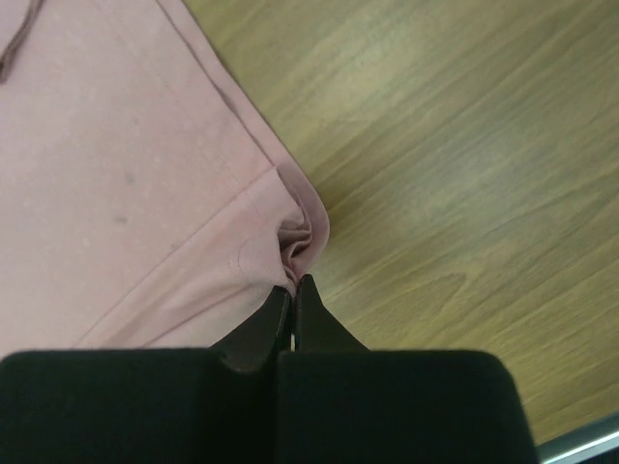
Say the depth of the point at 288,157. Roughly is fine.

7 inches.

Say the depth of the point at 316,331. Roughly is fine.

4 inches.

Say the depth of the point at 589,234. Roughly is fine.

7 inches.

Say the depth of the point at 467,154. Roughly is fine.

7 inches.

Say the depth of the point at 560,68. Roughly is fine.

7 inches.

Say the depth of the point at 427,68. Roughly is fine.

7 inches.

